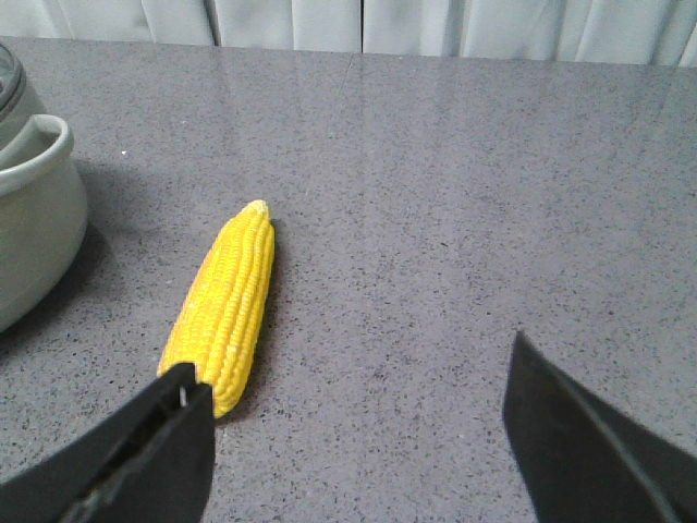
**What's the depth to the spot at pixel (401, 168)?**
It's roughly 19.9 inches from the lens.

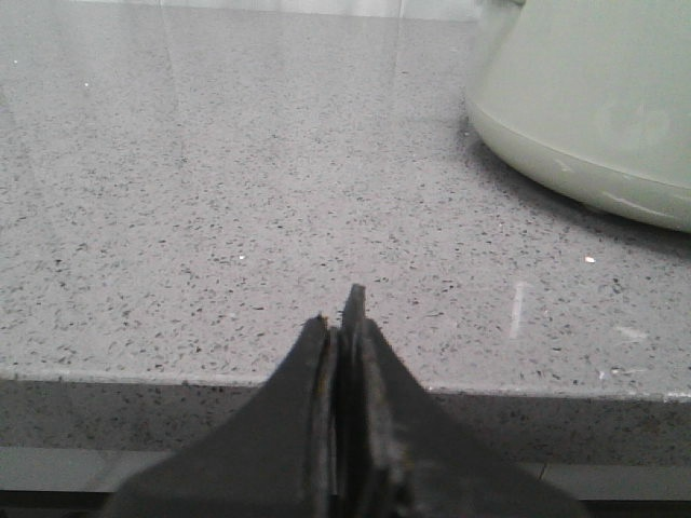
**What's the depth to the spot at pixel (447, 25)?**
It's roughly 27.2 inches from the lens.

